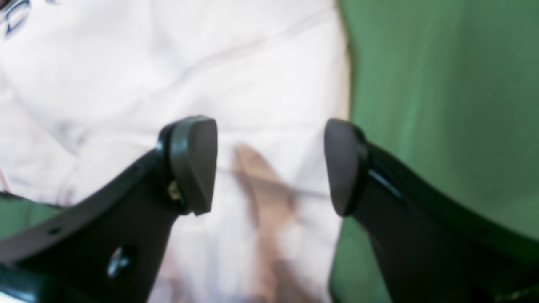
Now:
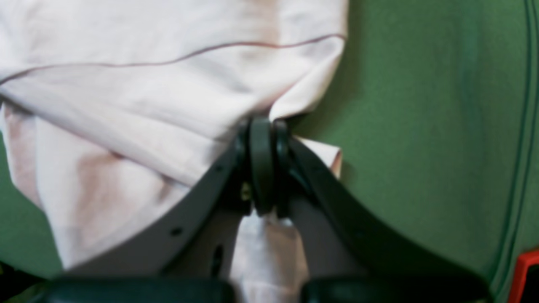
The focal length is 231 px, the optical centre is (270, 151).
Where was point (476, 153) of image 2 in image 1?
out of view
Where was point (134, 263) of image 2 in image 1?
on the gripper
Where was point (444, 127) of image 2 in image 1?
out of view
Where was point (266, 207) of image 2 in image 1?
on the gripper
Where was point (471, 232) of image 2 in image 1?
out of view
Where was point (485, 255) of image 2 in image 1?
out of view
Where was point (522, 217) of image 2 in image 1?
out of view
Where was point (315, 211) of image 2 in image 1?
on the gripper
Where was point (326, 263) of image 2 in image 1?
on the gripper
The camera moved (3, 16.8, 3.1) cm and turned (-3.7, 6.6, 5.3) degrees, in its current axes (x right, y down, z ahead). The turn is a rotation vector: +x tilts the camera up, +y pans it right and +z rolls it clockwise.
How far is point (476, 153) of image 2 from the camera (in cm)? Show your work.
In image 1: out of view, so can't triangulate
Depth by eye ~ 11.3 cm
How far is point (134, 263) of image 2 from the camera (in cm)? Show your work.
In image 1: it moves with the camera, so can't triangulate
Depth by eye ~ 4.8 cm
